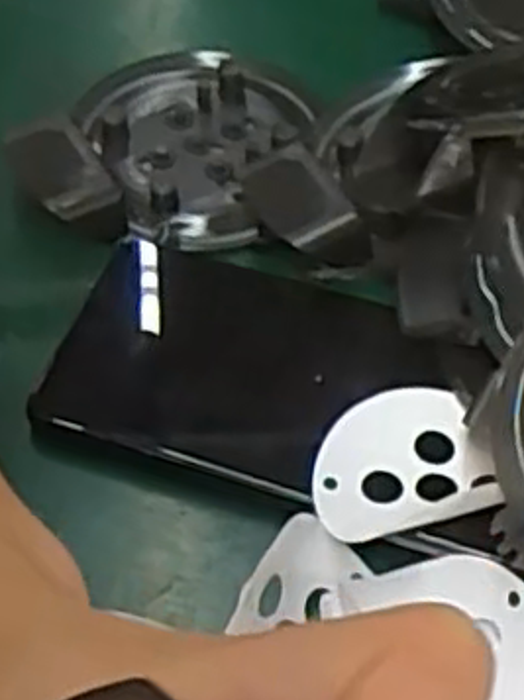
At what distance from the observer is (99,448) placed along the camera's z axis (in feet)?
1.008

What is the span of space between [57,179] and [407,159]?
0.107 meters

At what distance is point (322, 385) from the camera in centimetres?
31.8

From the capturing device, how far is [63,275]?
35.3 centimetres

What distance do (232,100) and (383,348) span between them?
0.398 feet

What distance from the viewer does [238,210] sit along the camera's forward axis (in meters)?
0.364

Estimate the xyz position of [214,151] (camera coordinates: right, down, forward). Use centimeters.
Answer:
(-1.6, -6.5, 38.1)

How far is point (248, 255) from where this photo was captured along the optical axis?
0.349 m

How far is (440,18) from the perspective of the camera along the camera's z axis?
403 millimetres

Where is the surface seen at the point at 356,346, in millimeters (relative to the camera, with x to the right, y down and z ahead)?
(26, -1, 324)

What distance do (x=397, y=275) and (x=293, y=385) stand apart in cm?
4.8

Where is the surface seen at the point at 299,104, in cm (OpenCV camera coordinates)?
(1.2, -8.3, 39.0)

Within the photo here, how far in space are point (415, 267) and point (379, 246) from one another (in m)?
0.013

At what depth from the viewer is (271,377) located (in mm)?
323

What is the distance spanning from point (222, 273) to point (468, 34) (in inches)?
4.90

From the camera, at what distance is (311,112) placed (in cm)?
38.6

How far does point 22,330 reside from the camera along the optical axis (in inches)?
13.32
